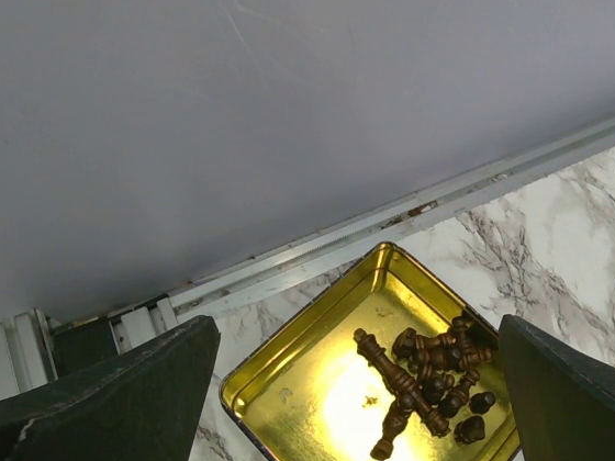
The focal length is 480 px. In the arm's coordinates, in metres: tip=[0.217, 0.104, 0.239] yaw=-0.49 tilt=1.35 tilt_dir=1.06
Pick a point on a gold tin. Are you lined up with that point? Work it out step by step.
Gold tin: pixel (305, 398)
Spot straight below the gripper: (330, 432)
Offset right in the image ~ -0.020 m
Offset up in the image ~ 0.025 m
Image right, in the arm's axes = (cos(yaw), sin(yaw)) = (cos(-0.49), sin(-0.49)) = (0.882, -0.471)
Image up, in the arm's axes = (-sin(yaw), cos(yaw)) = (0.471, 0.882)
Move = offset right * image right + offset up * image up = -0.020 * (0.882, -0.471) + 0.025 * (0.471, 0.882) = (-0.006, 0.031) m
Goal = tip + move = (0.217, 0.104) + (-0.006, 0.031) = (0.211, 0.135) m
Distance to move = sqrt((-0.006)**2 + 0.031**2) = 0.032 m
Lined up (within 0.02 m)? 0.032 >= 0.02, so no
